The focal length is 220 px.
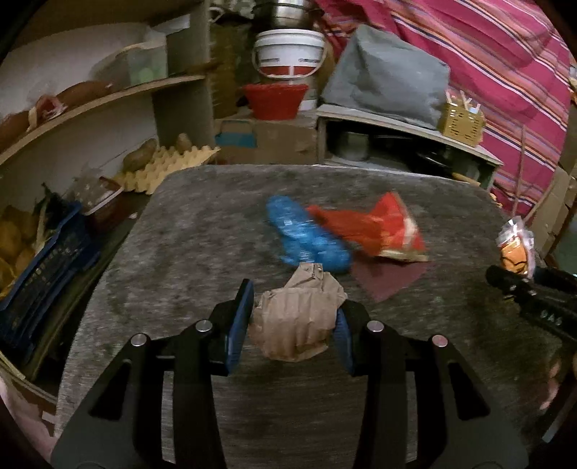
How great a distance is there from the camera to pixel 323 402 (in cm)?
13.1

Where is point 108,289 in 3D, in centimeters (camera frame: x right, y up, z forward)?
(-21.5, -7.0, 19.4)

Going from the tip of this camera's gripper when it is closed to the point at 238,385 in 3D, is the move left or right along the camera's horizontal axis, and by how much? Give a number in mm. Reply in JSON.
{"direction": "left", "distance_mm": 39}

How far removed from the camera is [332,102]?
0.826 metres

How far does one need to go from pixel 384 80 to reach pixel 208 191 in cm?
74.4

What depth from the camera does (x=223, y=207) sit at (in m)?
0.312

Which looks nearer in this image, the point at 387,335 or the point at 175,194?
the point at 387,335

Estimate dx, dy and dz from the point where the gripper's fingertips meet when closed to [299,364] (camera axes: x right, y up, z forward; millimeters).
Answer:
(9, -74, 27)

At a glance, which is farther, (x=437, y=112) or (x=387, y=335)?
(x=437, y=112)

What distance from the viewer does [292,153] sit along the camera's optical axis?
0.665m

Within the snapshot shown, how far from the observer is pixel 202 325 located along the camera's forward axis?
73 mm

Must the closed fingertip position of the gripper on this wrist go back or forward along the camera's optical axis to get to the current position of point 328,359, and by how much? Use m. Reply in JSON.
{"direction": "forward", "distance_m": 0.029}

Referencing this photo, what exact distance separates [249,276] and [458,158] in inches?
38.43

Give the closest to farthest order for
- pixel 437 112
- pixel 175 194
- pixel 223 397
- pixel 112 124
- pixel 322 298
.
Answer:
pixel 322 298 < pixel 223 397 < pixel 175 194 < pixel 112 124 < pixel 437 112

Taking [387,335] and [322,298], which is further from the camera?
[322,298]

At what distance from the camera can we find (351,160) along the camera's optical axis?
0.848 metres

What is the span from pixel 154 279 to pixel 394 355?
241 millimetres

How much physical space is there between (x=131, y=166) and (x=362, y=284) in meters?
0.700

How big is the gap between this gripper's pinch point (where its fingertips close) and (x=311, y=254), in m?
0.084

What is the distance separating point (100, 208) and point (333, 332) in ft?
1.691

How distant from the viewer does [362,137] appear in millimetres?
787

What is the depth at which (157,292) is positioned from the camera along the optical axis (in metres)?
0.201

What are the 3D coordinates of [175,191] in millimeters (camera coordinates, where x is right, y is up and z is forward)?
(-197, 67, 349)

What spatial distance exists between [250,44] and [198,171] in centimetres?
79.0

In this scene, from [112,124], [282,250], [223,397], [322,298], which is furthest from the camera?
[112,124]

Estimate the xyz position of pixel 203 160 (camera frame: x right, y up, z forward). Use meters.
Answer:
(-0.260, 0.212, 0.624)

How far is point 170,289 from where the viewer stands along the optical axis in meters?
0.206
